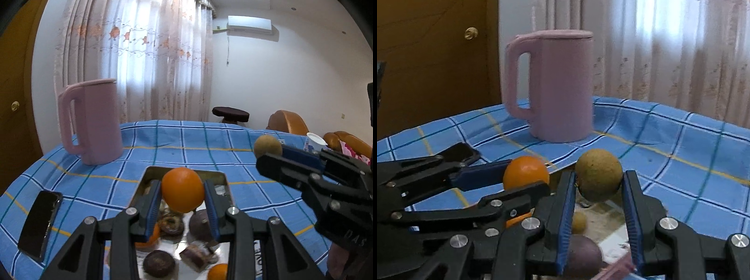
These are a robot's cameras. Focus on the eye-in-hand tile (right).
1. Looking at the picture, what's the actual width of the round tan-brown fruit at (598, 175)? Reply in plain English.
In reality, the round tan-brown fruit at (598, 175) is 2.3 cm wide.
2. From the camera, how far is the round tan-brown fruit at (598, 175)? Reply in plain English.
From the lens, the round tan-brown fruit at (598, 175) is about 10.9 cm away.
